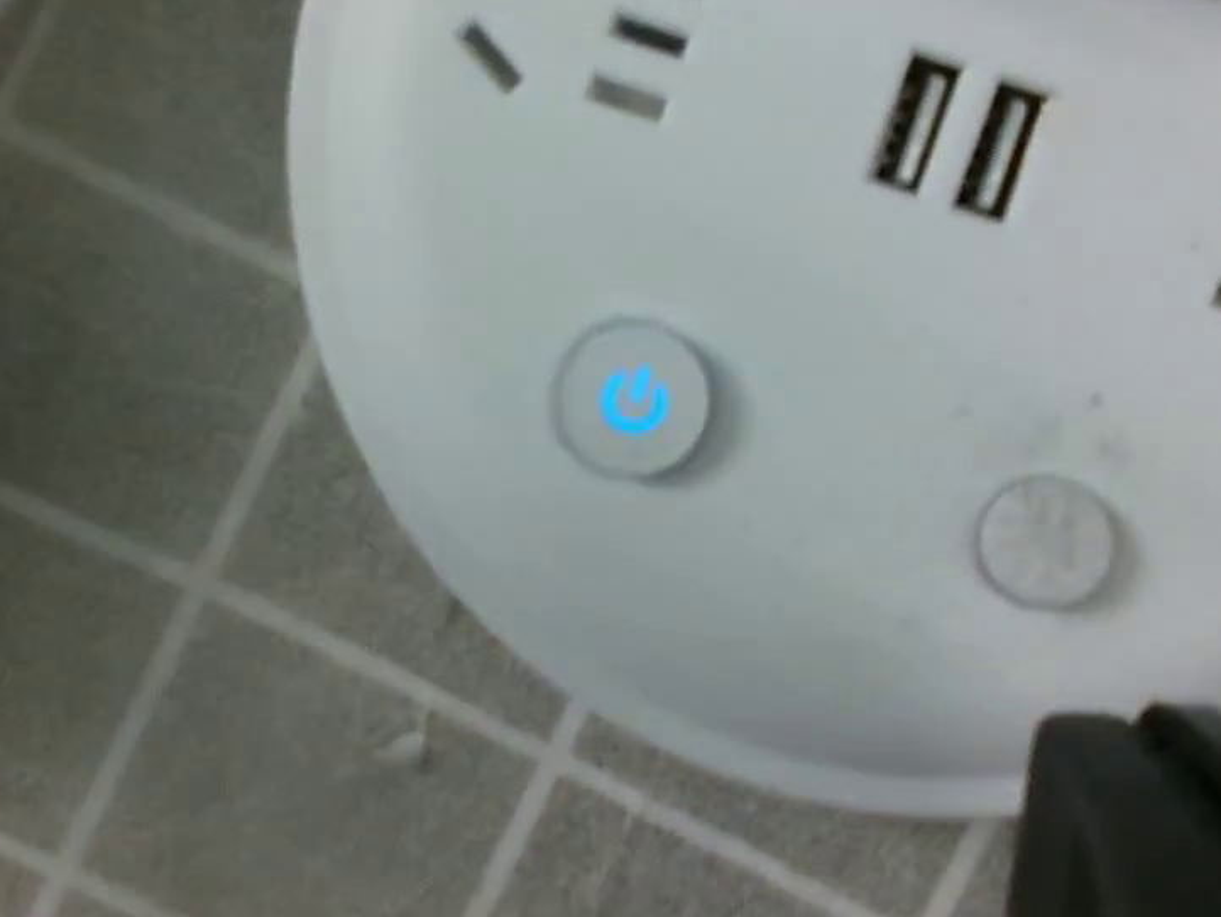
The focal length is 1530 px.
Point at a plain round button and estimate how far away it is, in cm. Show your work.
Position in the image: (1047, 542)
Endpoints: (975, 524), (1127, 562)
Apparent size = √((1127 − 975)² + (562 − 524)²) = 157 px
True size ≈ 1.5 cm
Distance = focal length × true size / apparent size = 1530 × 1.5 / 157 = 14.6 cm
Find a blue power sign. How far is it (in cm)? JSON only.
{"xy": [633, 398], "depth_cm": 14.9}
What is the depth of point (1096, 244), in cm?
14.7
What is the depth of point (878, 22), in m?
0.148
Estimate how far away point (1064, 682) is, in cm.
15.1
